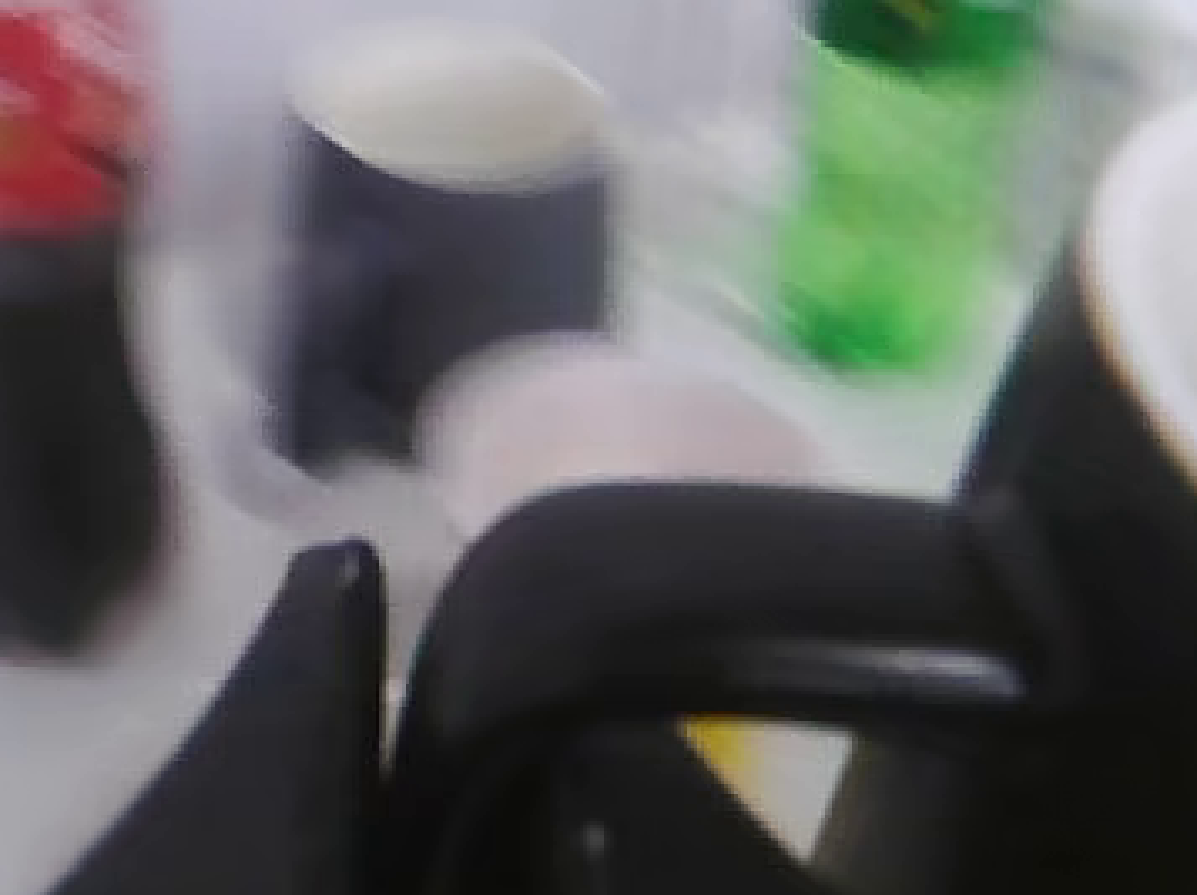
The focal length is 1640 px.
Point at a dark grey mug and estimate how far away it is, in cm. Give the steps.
Position in the image: (450, 212)
Opposite edges: (296, 248), (608, 248)
Span in the image = 608 - 296 = 312 px
True span ~ 8.1 cm
Distance from the camera = focal length * true span / span in the image = 1640 * 8.1 / 312 = 42.6 cm
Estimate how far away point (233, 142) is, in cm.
50.6
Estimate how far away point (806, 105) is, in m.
0.46
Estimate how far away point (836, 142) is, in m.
0.45
